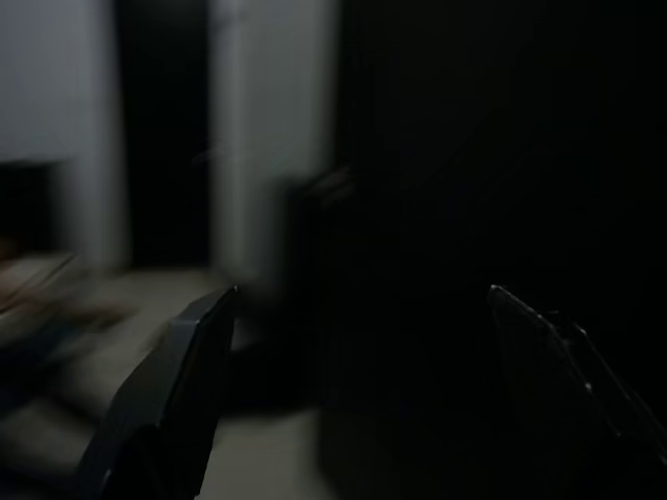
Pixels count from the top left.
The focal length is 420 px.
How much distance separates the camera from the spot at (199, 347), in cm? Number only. 7.5
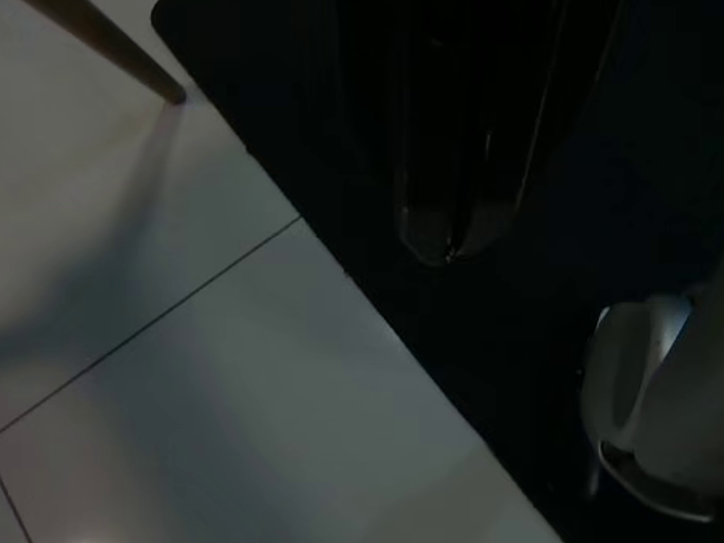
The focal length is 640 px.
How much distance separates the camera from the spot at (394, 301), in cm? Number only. 67.9
